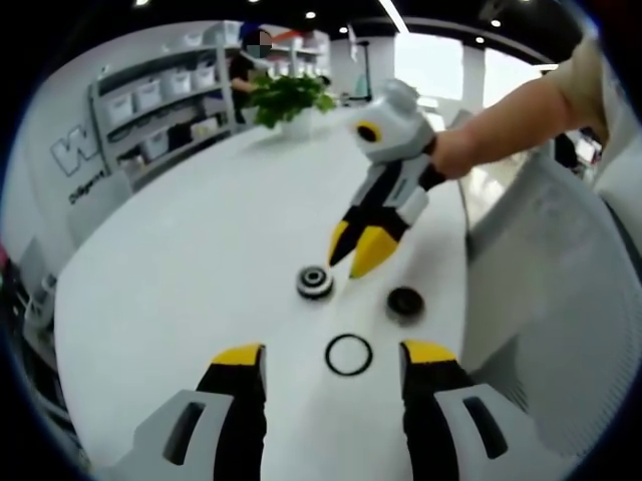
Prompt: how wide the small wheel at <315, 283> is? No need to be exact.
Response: Just about 4 centimetres.

